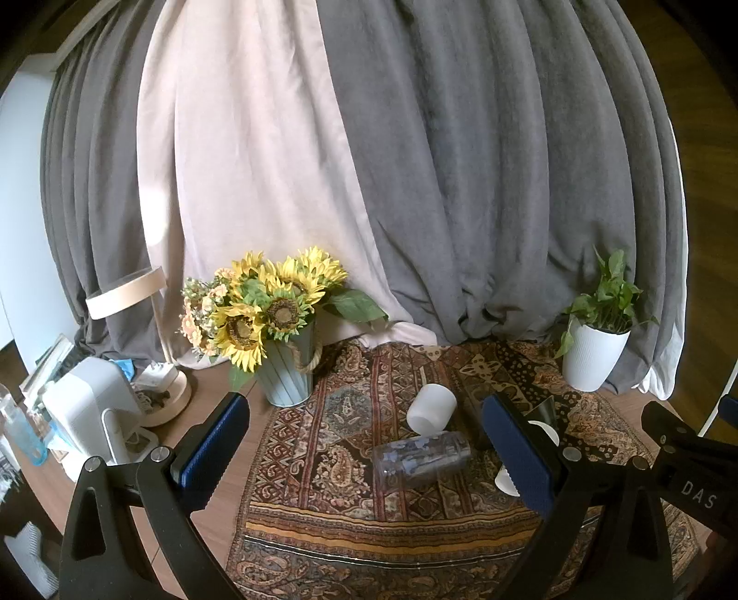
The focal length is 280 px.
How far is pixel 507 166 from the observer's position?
0.406 m

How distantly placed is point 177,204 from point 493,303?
0.713 m

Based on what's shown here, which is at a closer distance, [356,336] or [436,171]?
[436,171]

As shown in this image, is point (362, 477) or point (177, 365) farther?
point (177, 365)

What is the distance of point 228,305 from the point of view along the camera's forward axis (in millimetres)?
365

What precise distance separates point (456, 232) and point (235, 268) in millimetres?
381

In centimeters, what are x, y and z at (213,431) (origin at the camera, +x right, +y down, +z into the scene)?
(-5.1, 3.9, 7.9)

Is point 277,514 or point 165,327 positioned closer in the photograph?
point 277,514

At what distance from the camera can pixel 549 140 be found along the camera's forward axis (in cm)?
38.6

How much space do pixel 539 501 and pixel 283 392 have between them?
47.6 centimetres

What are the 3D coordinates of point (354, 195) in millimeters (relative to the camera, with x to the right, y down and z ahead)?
(-21, -233, 525)

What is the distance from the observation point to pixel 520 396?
471 mm

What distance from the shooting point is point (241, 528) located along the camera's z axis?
271 mm

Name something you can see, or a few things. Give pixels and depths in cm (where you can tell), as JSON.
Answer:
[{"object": "sunflower bucket", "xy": [282, 369], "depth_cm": 45.4}, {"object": "clear floral glass", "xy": [422, 459]}, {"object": "lamp", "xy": [127, 295], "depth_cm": 34.9}, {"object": "white cup", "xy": [431, 408], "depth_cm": 40.6}, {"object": "white potted plant", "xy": [593, 355], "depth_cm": 39.4}]

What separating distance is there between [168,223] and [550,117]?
82.8 cm

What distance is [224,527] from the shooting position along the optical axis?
0.877 ft

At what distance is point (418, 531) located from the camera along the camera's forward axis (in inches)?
10.66

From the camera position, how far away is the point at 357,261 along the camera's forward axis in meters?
0.516
